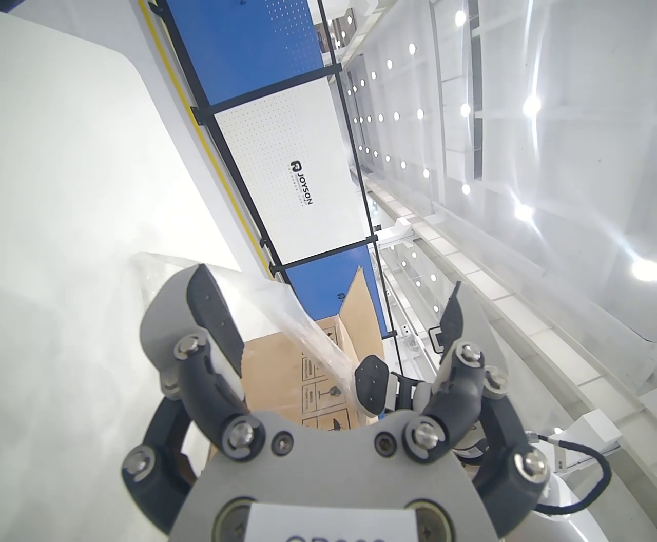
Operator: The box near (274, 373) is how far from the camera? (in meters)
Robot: 0.30m
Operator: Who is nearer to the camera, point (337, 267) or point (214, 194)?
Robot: Point (214, 194)
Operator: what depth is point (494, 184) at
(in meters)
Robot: 6.89m
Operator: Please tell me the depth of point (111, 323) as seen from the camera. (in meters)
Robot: 0.19m
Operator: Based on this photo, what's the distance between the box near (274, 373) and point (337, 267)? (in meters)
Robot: 2.38m
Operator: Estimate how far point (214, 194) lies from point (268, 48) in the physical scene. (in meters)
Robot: 1.11m
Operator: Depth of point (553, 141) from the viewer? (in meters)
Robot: 5.09m
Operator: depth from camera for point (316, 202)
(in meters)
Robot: 2.31m
